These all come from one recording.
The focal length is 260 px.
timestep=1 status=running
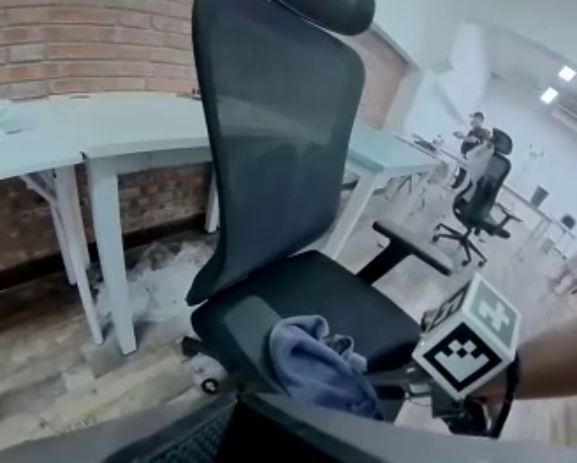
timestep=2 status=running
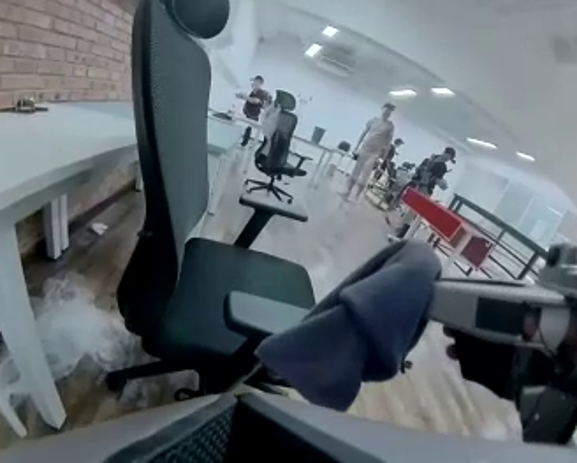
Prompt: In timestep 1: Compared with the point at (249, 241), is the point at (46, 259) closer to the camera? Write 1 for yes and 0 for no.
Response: 0

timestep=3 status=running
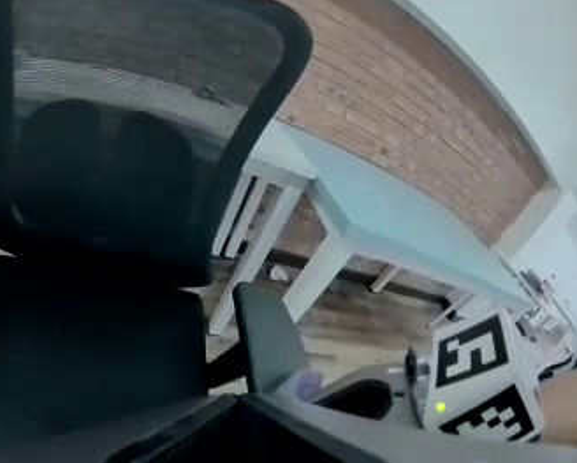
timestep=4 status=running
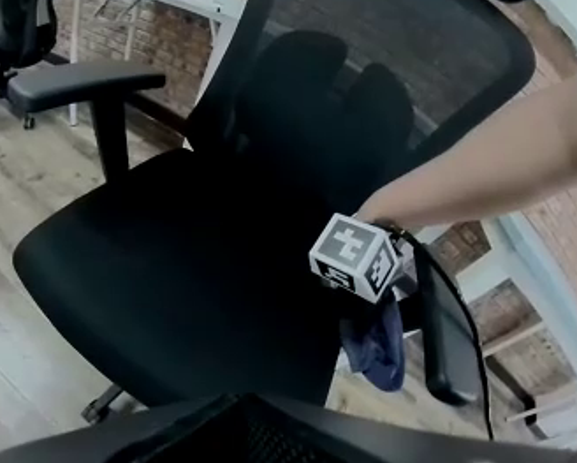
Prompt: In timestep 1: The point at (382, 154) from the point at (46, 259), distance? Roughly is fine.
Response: around 148 centimeters

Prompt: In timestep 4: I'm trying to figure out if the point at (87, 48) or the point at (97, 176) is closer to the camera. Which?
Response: the point at (97, 176)

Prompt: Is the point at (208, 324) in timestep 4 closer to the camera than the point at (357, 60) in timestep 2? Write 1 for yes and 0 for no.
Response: 1

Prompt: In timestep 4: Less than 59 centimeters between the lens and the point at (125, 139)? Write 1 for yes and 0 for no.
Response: 1

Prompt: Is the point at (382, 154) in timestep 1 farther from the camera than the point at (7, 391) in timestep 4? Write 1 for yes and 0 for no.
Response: 1

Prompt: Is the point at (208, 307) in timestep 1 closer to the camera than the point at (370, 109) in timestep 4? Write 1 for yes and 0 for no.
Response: 0

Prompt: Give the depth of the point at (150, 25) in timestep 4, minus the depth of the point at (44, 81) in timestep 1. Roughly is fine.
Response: 57 centimeters

